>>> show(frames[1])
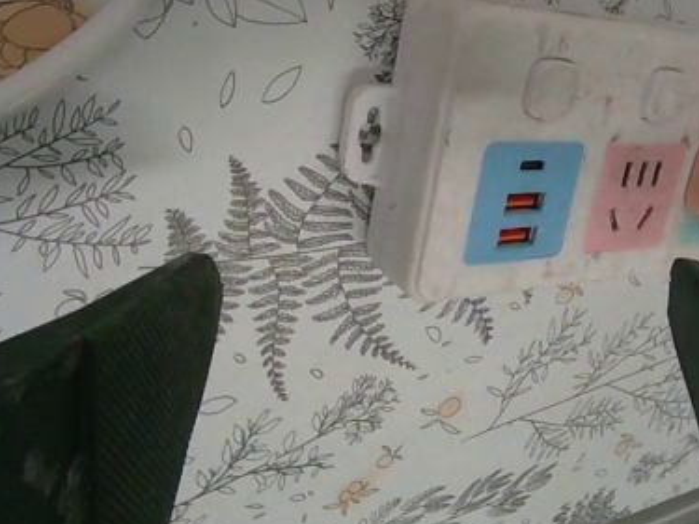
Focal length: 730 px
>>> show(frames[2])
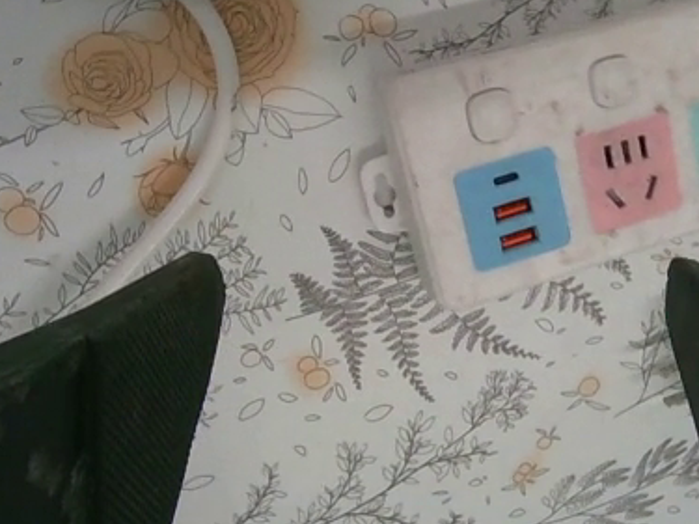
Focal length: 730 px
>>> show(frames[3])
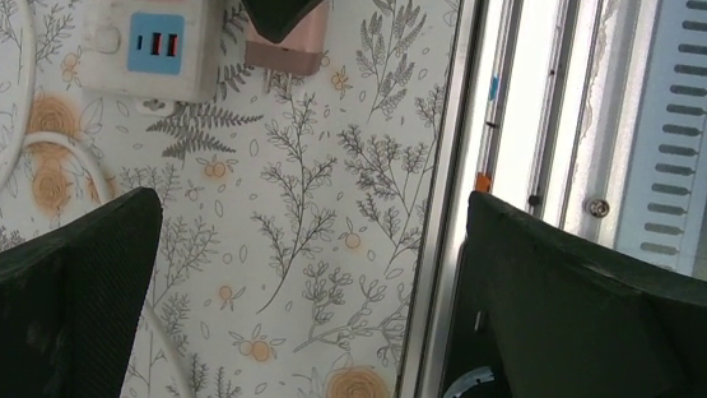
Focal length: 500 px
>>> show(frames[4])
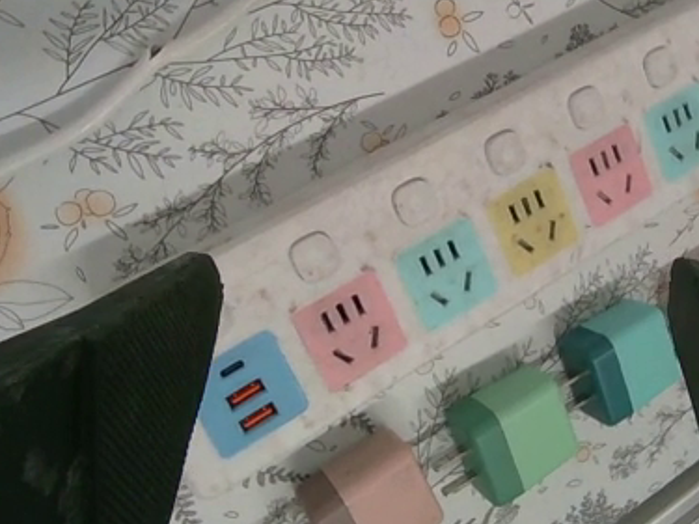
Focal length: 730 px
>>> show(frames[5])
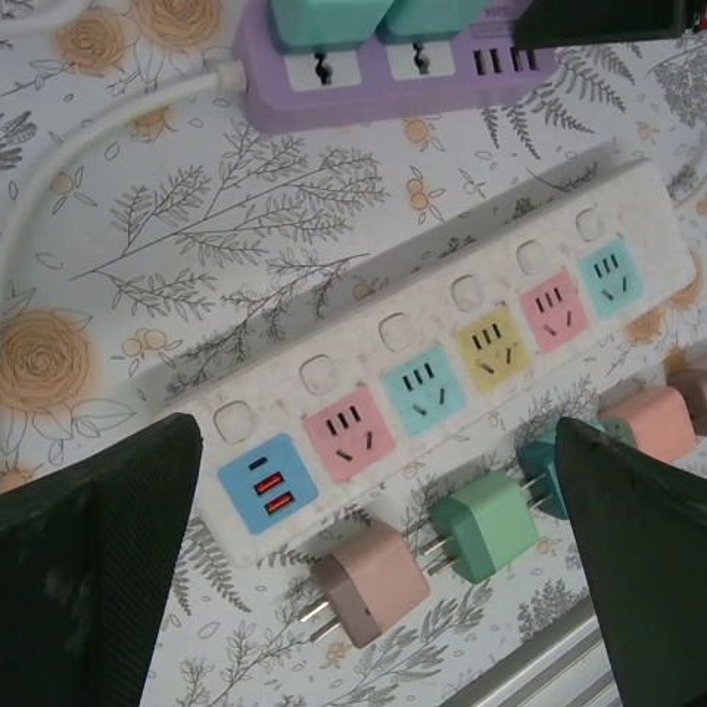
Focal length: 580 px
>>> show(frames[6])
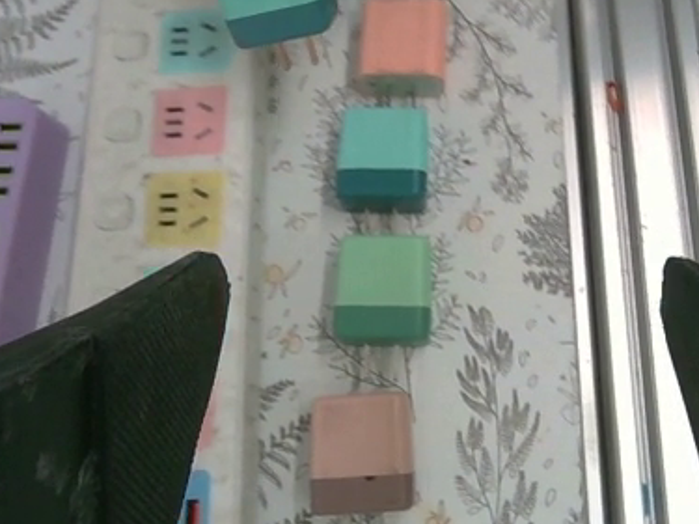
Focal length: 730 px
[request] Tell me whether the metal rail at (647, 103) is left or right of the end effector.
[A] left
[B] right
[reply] B
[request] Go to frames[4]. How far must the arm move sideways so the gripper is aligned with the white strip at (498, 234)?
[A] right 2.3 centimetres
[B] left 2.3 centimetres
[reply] A
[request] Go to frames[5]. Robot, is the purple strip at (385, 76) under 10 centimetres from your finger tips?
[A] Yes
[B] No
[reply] B
